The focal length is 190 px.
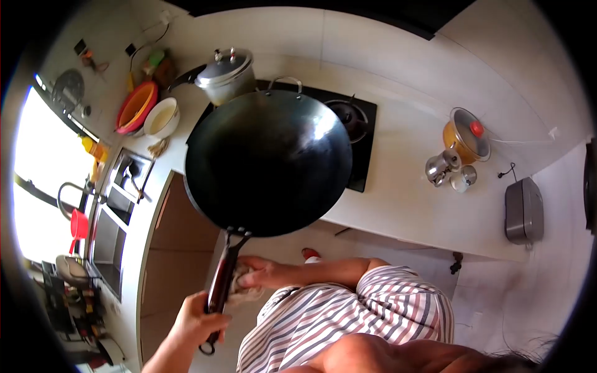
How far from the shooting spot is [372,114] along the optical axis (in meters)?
0.705

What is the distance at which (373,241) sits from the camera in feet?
4.287

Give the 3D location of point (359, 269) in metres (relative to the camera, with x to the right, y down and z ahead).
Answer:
(0.106, 0.171, 0.359)

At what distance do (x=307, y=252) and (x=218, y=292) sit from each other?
1.131 meters

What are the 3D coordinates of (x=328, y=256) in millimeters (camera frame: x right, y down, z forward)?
(152, 525, 1373)

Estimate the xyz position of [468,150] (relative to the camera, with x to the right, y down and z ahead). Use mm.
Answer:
(623, -144, 537)

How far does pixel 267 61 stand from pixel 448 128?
0.872 meters

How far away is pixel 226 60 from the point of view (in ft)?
1.679

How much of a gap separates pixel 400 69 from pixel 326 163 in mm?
620

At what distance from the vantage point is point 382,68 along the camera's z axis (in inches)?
26.33

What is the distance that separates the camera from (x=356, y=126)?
658 mm

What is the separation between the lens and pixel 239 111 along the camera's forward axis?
1.414ft

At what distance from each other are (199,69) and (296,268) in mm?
706

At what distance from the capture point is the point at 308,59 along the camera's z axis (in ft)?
2.312

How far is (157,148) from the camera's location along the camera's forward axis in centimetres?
64.6

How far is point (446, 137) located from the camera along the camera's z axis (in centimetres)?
63.4
